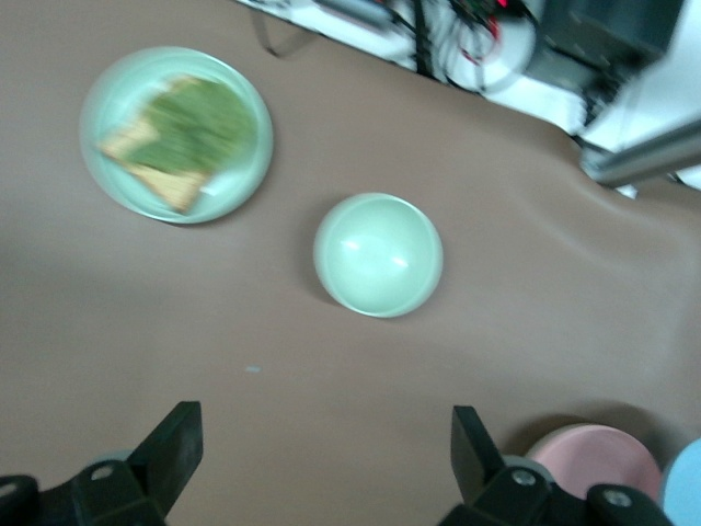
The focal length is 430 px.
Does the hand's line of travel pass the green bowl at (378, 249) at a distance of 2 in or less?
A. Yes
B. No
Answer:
B
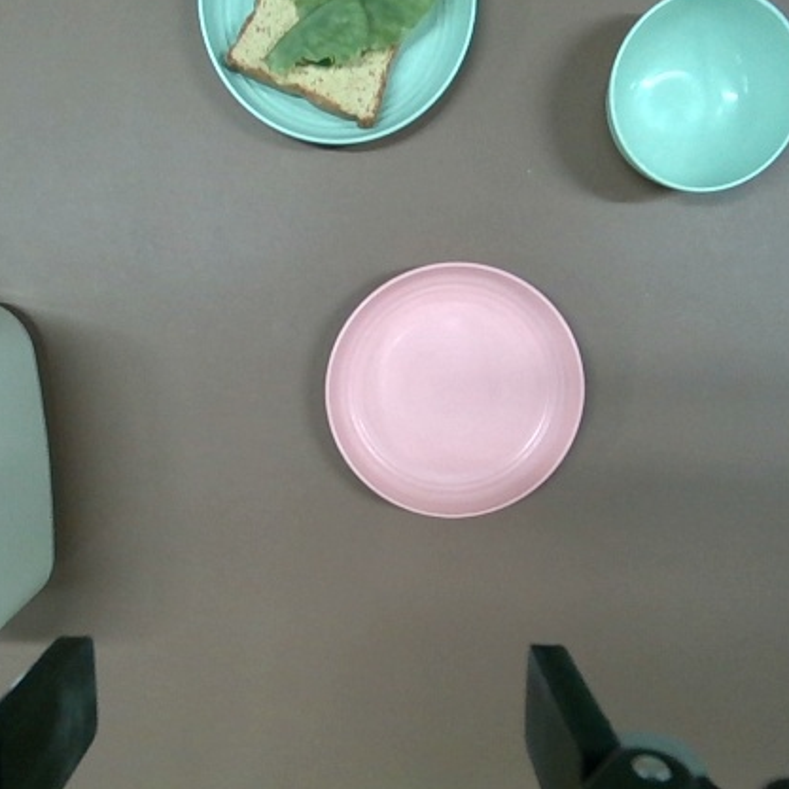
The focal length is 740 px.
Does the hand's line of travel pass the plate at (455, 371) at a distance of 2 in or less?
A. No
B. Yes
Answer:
A
